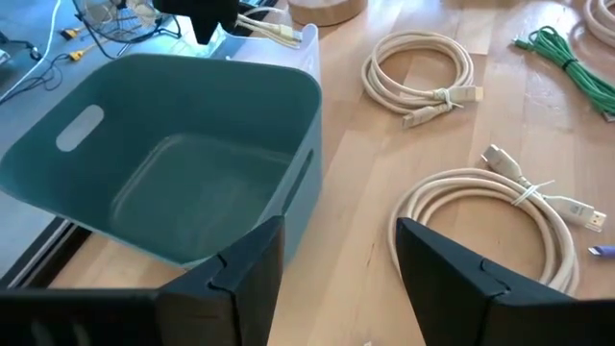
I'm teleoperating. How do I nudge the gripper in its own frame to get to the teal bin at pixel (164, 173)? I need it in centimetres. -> Shift 19.4 cm to the left, 7.5 cm down and 27.1 cm forward.
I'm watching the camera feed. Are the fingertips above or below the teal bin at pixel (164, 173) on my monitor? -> The fingertips appear below the teal bin at pixel (164, 173) in the image.
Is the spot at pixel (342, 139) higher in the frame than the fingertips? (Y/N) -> Y.
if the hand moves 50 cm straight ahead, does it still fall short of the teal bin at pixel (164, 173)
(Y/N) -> N
